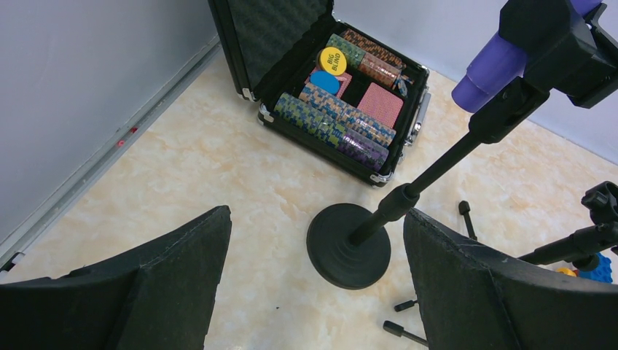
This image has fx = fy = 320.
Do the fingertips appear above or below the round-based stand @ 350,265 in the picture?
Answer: In the picture, the fingertips are above the round-based stand @ 350,265.
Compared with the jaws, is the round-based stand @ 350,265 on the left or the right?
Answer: Should be right.
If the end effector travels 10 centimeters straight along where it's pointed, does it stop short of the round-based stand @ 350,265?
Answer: nope
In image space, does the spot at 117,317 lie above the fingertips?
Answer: Nope.
